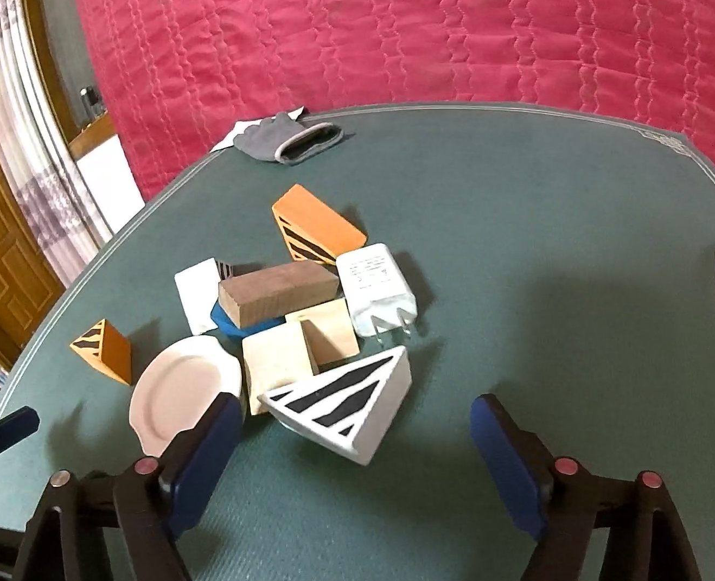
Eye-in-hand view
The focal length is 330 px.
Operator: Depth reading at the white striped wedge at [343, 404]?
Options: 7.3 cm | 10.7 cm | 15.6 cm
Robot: 10.7 cm
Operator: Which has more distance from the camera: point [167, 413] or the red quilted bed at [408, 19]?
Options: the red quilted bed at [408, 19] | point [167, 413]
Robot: the red quilted bed at [408, 19]
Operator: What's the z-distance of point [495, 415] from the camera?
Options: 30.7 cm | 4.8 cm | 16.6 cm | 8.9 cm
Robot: 8.9 cm
